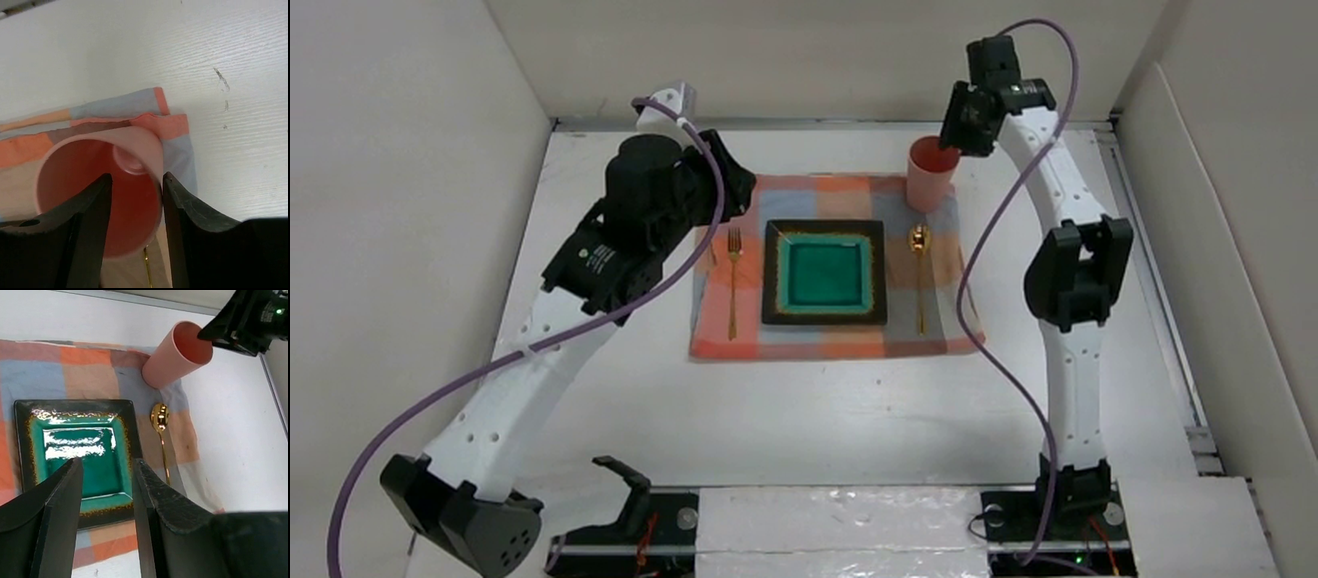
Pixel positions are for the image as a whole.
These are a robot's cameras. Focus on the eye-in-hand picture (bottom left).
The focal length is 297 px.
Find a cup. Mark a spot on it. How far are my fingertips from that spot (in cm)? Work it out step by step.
Where the fingertips would meet: pixel (105, 463), depth ~ 14.9 cm
Cup: pixel (175, 354), depth ~ 49.3 cm
Forward = object depth - fingertip depth = 49.3 - 14.9 = 34.4 cm
Right of the fingertips ~ 10.4 cm
Down from the fingertips ~ -14.5 cm
Distance = sqrt(forward**2 + right**2 + down**2) = sqrt(34.4**2 + 10.4**2 + (-14.5)**2) = 38.8 cm
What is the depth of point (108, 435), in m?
0.51
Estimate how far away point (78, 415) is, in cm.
49.8
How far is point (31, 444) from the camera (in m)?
0.45
